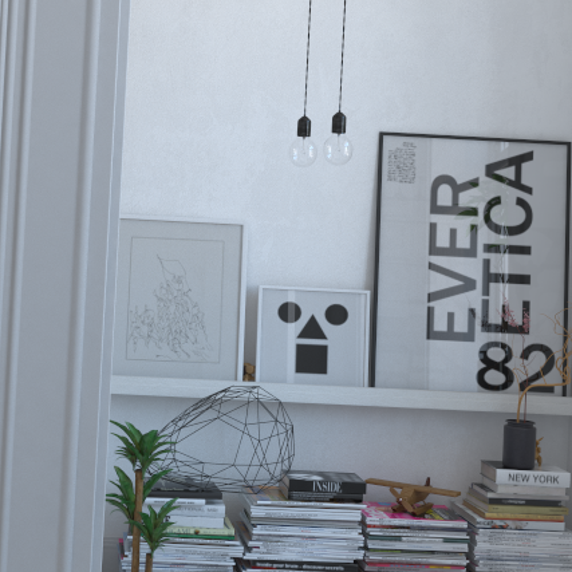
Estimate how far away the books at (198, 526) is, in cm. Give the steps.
Opposite edges: (169, 527), (233, 529)
Actual span ≈ 19.6 cm
Span in the image = √((233 − 169)² + (529 − 527)²) = 64 px
Focal length ≈ 1190 px
Depth = focal length × actual span ÷ span in the image = 1190 × 19.6 ÷ 64 = 364.4 cm
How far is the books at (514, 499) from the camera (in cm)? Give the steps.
Opposite edges: (468, 491), (562, 505)
Actual span ≈ 30.0 cm
Span in the image = √((562 − 468)² + (505 − 491)²) = 95 px
Depth = focal length × actual span ÷ span in the image = 1190 × 30.0 ÷ 95 = 375.8 cm
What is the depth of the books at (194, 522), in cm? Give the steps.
Opposite edges: (172, 522), (224, 522)
Actual span ≈ 16.2 cm
Span in the image = 224 − 172 = 52 px
Depth = focal length × actual span ÷ span in the image = 1190 × 16.2 ÷ 52 = 370.7 cm
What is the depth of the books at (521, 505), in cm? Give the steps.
Opposite edges: (464, 502), (567, 512)
Actual span ≈ 32.5 cm
Span in the image = √((567 − 464)² + (512 − 502)²) = 103 px
Depth = focal length × actual span ÷ span in the image = 1190 × 32.5 ÷ 103 = 375.5 cm
